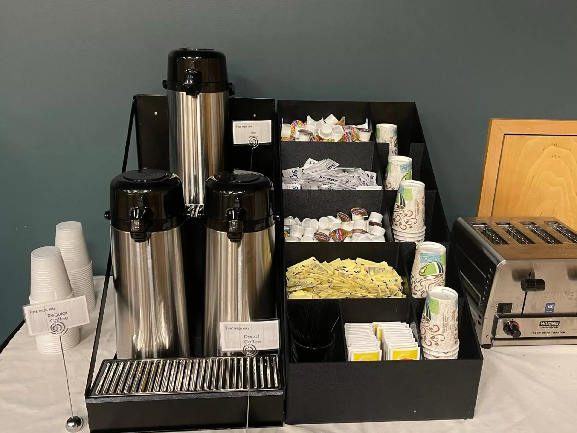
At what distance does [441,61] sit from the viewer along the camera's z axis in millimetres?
1446

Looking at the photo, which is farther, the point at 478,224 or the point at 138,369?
the point at 478,224

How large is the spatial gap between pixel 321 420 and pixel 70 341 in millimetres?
637

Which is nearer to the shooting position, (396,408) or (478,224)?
(396,408)

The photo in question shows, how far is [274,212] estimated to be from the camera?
41.6 inches

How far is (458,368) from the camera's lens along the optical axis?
0.98 meters

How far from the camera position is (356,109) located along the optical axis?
145 cm

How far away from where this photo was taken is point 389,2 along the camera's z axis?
1.38 meters

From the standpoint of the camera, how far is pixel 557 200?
163 cm

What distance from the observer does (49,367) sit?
3.85ft

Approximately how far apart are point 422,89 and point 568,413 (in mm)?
912

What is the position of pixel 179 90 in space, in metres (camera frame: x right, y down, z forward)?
(-0.26, -0.30, 1.18)

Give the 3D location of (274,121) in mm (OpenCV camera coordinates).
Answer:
(-38, -267, 1405)

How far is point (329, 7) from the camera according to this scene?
1367 mm

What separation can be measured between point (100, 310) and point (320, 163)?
0.65m

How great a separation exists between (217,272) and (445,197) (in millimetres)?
885

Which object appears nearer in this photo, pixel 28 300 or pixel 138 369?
pixel 138 369

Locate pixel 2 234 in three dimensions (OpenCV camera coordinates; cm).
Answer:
(-86, 5, 153)

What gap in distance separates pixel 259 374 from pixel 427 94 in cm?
94

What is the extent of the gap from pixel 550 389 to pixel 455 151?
0.73m

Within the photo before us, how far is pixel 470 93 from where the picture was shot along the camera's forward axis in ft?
4.89
